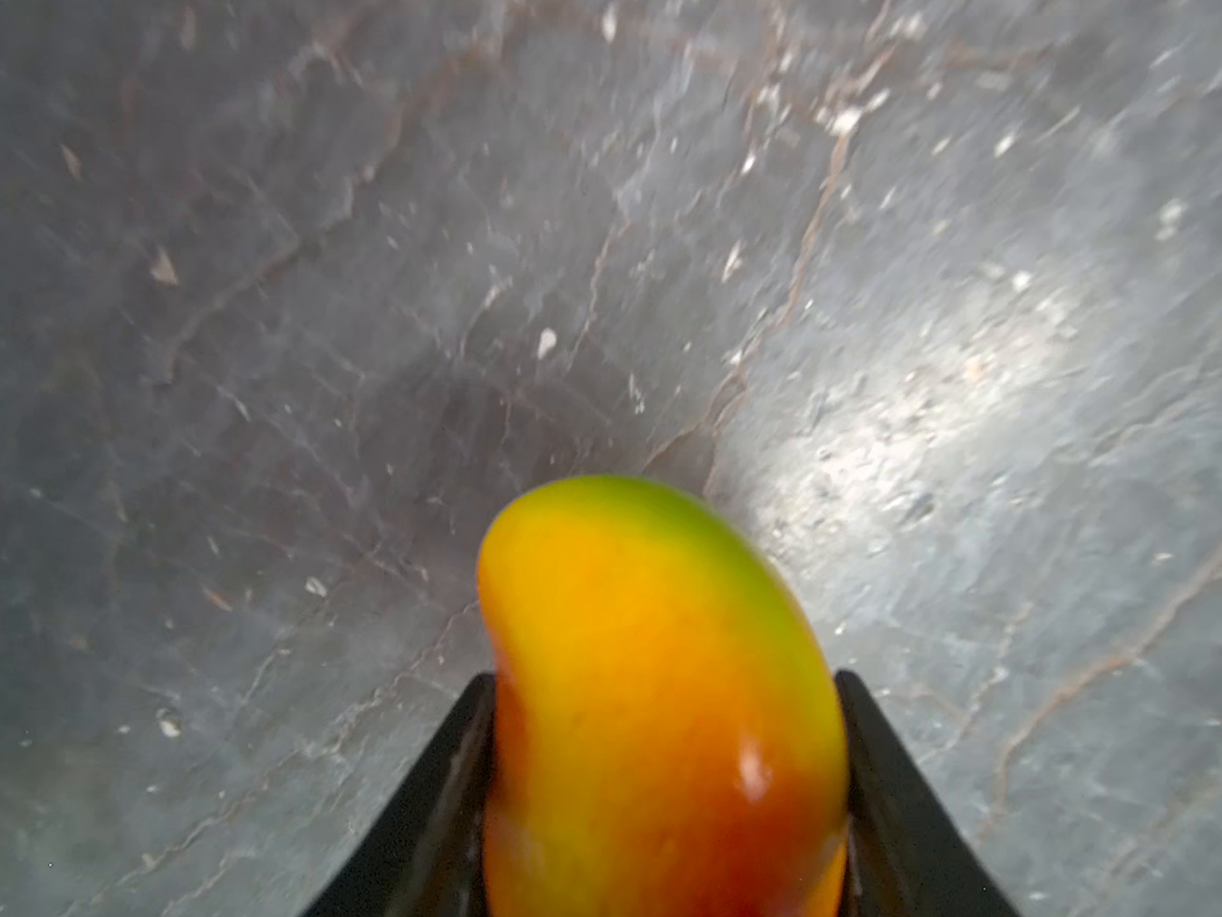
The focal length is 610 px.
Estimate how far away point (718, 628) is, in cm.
7.1
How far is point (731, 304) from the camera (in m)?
0.124
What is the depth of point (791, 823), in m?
0.066
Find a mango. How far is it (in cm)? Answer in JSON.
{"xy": [672, 773], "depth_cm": 6.5}
